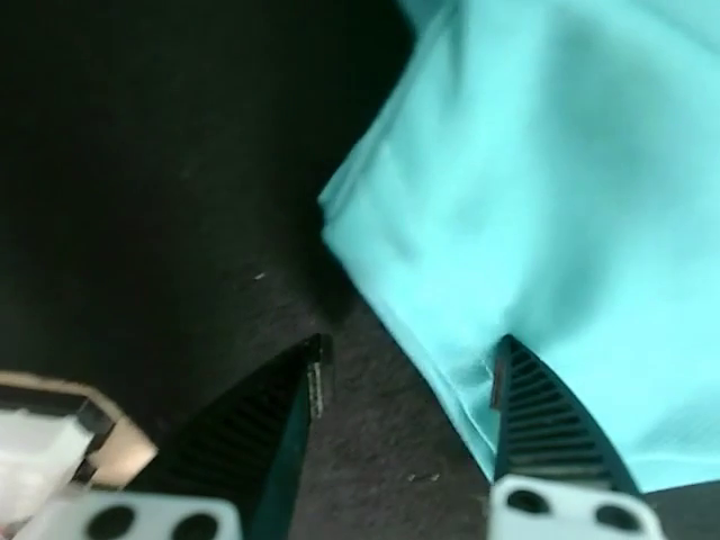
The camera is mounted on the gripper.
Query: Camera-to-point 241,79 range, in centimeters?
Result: 10.6 centimetres
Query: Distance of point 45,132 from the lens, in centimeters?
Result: 11.6 centimetres
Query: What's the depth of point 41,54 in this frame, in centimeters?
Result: 10.7 centimetres
